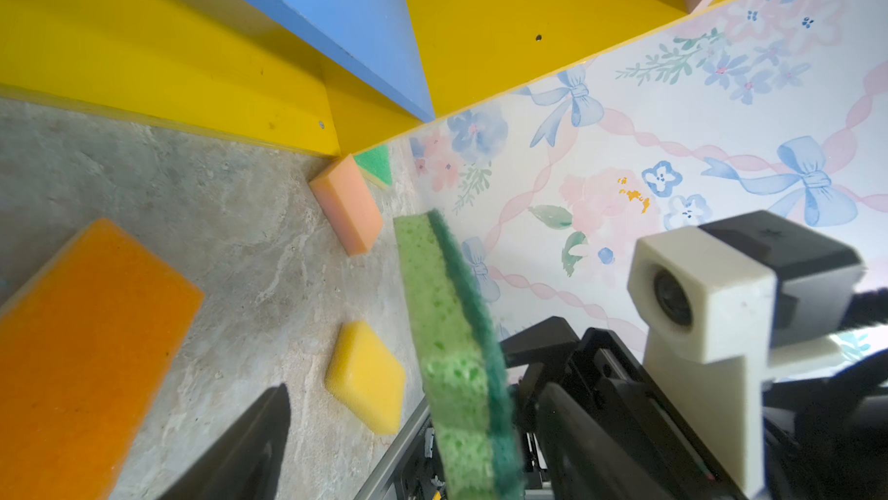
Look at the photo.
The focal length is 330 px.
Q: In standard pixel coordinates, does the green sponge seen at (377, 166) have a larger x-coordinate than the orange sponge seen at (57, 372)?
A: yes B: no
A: A
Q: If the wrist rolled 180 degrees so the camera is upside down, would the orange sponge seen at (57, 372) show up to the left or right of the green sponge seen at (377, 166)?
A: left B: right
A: B
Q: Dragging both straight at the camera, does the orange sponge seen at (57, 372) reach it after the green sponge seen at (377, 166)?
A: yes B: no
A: B
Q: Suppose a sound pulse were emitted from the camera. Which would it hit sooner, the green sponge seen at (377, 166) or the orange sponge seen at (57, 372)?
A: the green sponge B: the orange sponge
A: B
